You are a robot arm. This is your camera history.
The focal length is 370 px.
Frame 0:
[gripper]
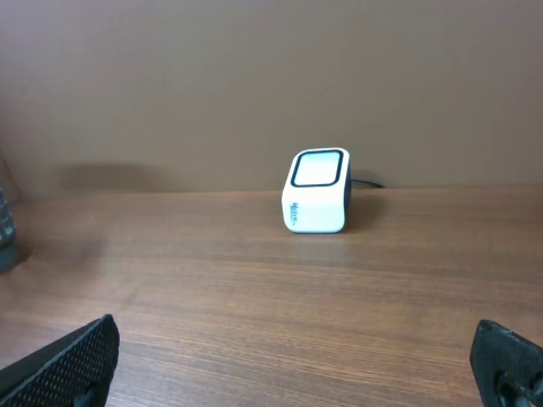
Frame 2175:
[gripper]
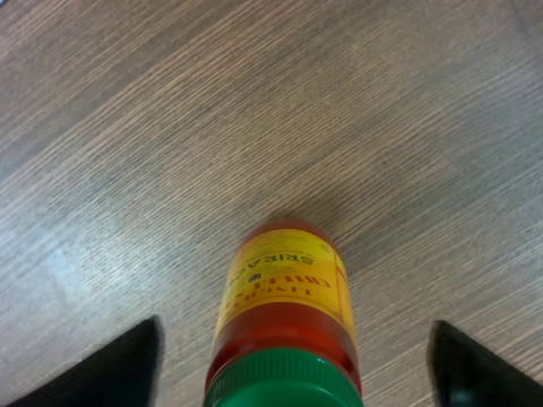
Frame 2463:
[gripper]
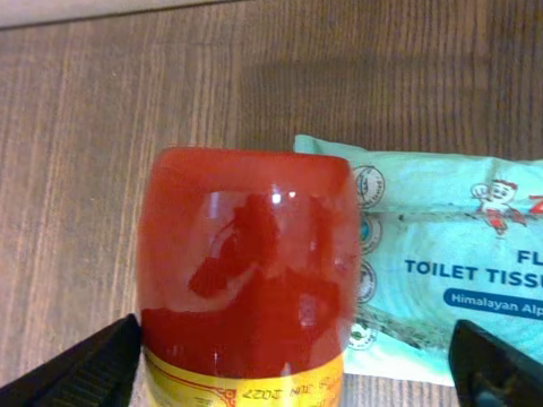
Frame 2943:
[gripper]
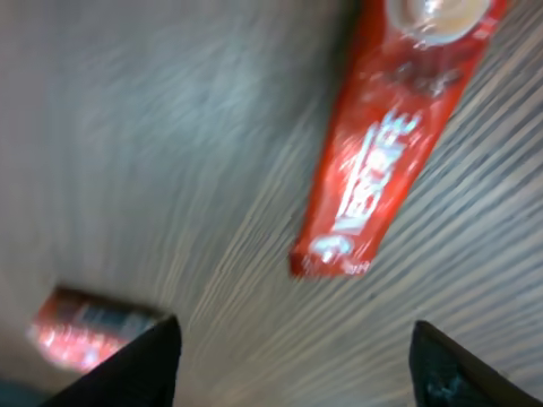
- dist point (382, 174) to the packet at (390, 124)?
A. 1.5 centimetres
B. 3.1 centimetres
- A.
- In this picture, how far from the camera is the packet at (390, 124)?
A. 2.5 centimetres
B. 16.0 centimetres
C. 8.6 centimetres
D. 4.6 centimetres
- C.
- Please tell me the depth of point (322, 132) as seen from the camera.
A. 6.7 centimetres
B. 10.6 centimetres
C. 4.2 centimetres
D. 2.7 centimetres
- B.
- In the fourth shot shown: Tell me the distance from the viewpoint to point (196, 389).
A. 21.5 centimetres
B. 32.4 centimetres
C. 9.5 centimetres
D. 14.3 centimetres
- B.
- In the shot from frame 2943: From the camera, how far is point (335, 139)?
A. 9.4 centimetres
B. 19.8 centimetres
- A.
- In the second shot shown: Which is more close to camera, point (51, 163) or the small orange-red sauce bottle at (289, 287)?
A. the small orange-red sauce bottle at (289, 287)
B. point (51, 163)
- A.
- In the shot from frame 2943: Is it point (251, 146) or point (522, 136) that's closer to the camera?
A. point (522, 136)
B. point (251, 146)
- A.
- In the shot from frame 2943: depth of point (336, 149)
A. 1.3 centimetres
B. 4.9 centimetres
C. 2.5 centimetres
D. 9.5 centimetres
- D.
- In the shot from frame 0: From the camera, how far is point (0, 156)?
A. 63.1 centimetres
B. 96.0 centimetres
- B.
